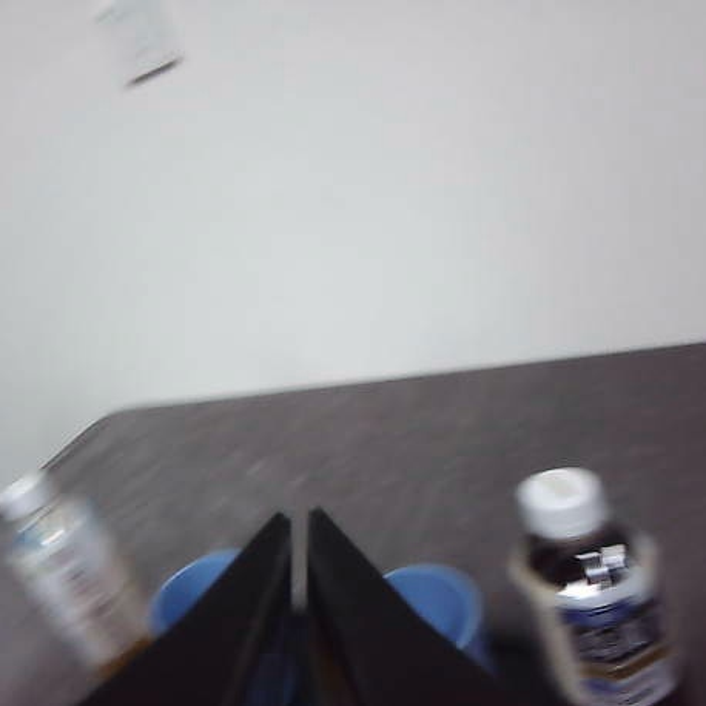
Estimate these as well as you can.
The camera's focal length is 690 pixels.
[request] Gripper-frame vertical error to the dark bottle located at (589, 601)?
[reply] Down: 12.9 centimeters.
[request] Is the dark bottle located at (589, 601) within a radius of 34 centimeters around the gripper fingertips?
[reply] Yes.
